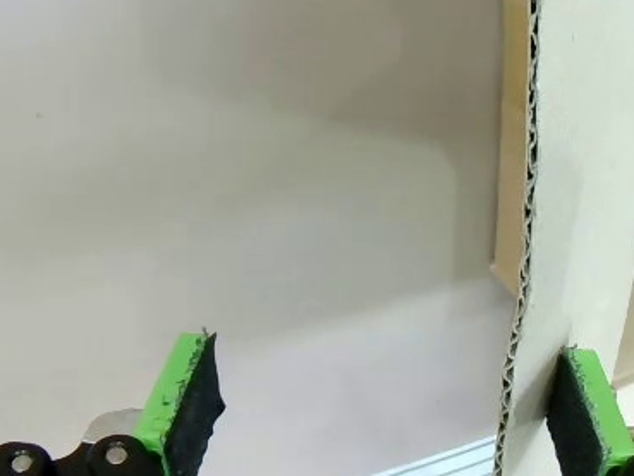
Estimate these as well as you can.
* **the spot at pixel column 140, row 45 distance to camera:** 23 cm
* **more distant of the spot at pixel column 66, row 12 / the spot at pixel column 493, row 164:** the spot at pixel column 493, row 164
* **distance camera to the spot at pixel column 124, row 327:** 29 cm
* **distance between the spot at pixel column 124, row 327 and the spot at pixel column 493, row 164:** 20 cm
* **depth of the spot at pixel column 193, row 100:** 24 cm
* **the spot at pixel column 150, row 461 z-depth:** 10 cm
